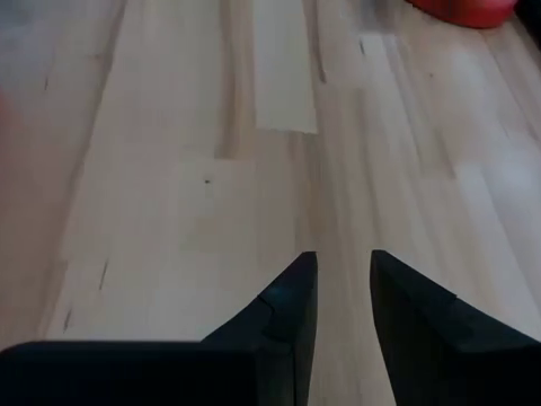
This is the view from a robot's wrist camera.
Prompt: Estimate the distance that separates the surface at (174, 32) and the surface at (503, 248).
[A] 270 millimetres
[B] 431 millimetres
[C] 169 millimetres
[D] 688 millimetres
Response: A

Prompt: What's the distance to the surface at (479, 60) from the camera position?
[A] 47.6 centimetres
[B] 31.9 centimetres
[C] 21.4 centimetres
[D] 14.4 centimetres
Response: B

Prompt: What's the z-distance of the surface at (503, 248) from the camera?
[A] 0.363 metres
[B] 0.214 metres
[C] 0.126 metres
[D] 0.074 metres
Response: B

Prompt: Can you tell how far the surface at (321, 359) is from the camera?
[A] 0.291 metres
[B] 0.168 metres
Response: B

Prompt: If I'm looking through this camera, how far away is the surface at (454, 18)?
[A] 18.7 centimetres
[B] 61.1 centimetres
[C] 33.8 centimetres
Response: C

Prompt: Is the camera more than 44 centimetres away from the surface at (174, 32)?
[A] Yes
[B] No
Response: B

